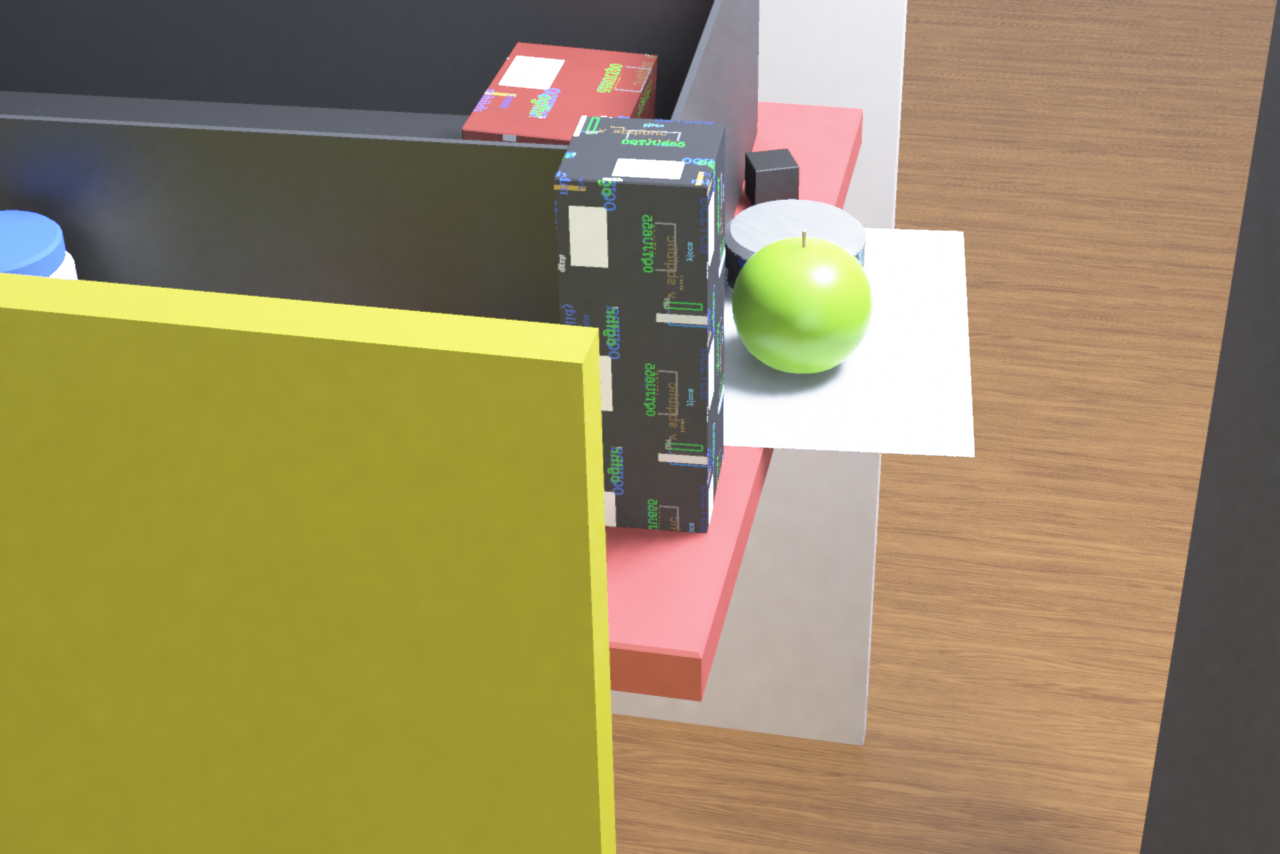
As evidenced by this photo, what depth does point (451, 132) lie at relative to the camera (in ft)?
4.609

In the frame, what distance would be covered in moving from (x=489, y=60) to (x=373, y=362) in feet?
2.785

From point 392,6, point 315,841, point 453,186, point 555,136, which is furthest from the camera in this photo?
point 392,6

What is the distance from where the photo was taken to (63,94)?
1.473 m

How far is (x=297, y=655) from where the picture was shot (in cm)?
65.7

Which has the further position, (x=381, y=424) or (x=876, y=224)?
(x=876, y=224)

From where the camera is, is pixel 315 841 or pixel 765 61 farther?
pixel 765 61

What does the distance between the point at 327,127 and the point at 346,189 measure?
0.412m

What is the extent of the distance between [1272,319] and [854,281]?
0.882 feet

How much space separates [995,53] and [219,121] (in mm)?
2274

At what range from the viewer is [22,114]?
1444 millimetres

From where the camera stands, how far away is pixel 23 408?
62.5 cm

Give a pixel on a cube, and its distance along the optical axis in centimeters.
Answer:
(771, 176), 129.0 centimeters

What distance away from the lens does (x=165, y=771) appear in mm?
700

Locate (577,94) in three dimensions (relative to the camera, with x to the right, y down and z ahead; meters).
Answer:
(-0.039, -0.208, 1.259)

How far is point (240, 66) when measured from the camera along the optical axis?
1.437 metres

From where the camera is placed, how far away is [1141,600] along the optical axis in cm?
218.6

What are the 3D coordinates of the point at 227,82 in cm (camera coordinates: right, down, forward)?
(-29.6, -24.7, 144.6)
